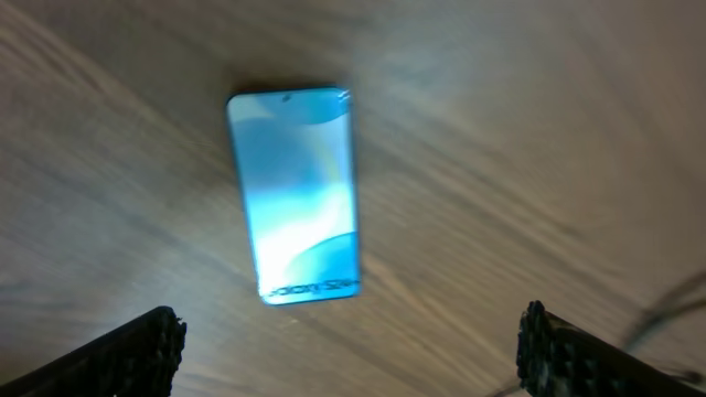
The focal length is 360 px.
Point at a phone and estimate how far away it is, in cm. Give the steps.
Location: (290, 125)
Endpoints: (243, 200), (354, 191)
Apparent size = √((354 − 243)² + (200 − 191)²) = 111 px
Actual size ≈ 7.4 cm
Depth = focal length × actual size / apparent size = 360 × 7.4 / 111 = 24.0 cm
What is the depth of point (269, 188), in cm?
23.7
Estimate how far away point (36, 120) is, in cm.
21.2
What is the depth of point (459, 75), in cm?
23.4
